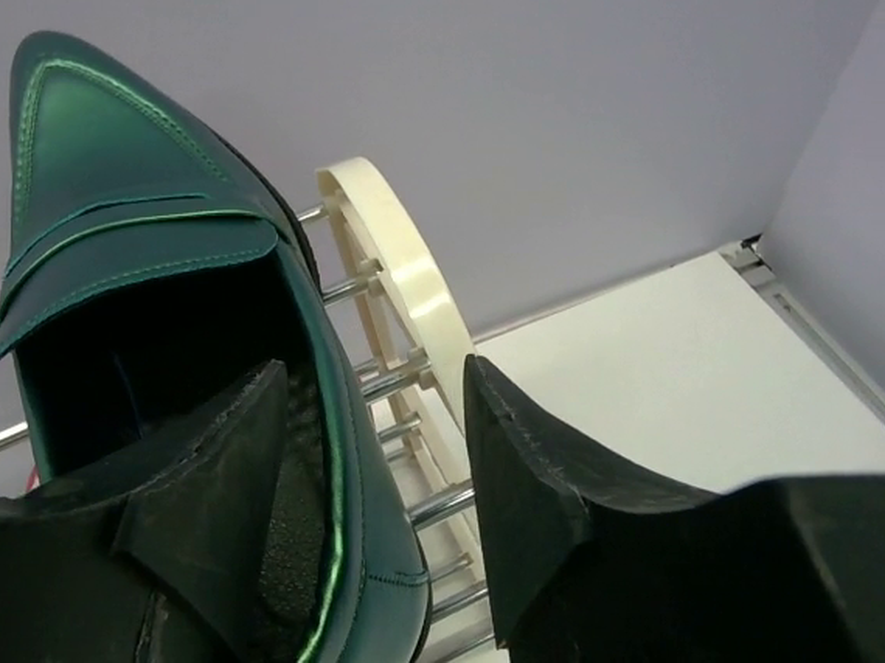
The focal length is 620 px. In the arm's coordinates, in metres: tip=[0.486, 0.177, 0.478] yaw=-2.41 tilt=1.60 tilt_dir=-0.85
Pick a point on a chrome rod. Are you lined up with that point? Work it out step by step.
Chrome rod: at (457, 499)
Where the gripper would land if lowered straight down: (429, 525)
Gap right in the picture ~ 0.010 m
Gap up in the picture ~ 0.010 m
Picture right, in the arm's axes = (cos(yaw), sin(yaw)) = (cos(-2.41), sin(-2.41)) = (-0.744, -0.668)
Picture up, in the arm's axes = (-sin(yaw), cos(yaw)) = (0.668, -0.744)
Move = gap right * picture right + gap up * picture up = 0.010 * (-0.744, -0.668) + 0.010 * (0.668, -0.744) = (-0.001, -0.014) m
Goal = tip + move = (0.486, 0.177) + (-0.001, -0.014) = (0.485, 0.163) m
Length of the move = sqrt((-0.001)**2 + (-0.014)**2) = 0.014 m
Lined up (within 0.02 m)? 0.014 < 0.02, so yes
